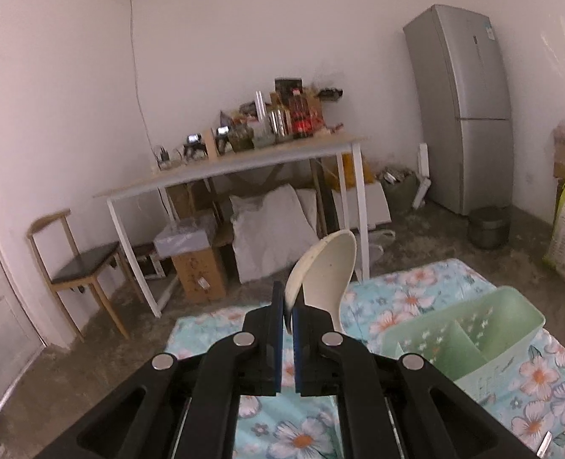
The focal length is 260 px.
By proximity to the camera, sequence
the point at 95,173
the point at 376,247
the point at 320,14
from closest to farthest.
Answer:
1. the point at 376,247
2. the point at 95,173
3. the point at 320,14

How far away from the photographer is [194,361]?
0.238ft

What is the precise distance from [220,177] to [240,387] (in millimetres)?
2158

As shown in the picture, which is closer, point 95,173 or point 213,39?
point 95,173

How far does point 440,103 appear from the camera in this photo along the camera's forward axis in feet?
5.036

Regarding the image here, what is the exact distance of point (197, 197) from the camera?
1812 millimetres

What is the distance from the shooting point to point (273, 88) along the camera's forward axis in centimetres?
191.8

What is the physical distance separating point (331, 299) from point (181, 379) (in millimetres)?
104

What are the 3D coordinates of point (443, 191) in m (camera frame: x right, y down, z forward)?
(1.321, -0.307, 1.828)

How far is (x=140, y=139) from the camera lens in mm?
2070

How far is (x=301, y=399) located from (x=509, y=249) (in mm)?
1625

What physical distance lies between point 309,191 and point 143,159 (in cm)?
163.0

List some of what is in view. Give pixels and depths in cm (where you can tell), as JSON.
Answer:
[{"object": "green basket", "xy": [492, 336], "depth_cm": 16.9}, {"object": "cream spoon", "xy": [324, 271]}]

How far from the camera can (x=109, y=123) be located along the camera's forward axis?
5.420 feet

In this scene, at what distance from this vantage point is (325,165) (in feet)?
6.166

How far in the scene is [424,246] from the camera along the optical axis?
144.0 centimetres

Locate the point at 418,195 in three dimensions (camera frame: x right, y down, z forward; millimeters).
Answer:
(1124, -280, 1939)

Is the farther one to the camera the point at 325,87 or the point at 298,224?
the point at 325,87
